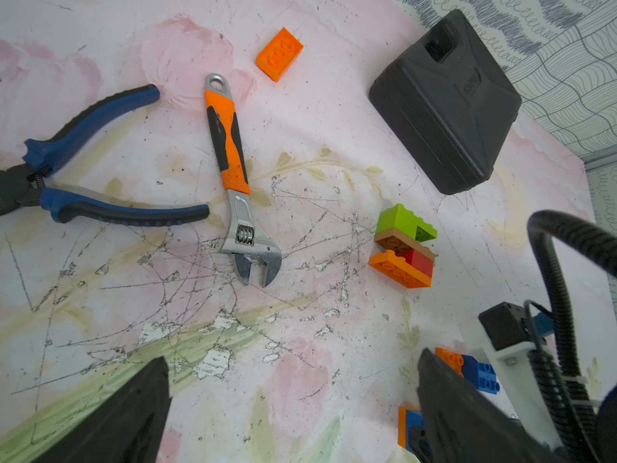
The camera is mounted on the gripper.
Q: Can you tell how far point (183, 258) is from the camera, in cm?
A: 21.2
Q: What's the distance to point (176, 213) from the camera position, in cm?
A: 20.0
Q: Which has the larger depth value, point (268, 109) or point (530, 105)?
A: point (530, 105)
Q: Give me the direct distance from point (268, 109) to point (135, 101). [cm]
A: 12.8
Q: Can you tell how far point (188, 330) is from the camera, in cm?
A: 20.3
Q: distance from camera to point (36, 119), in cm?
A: 18.4
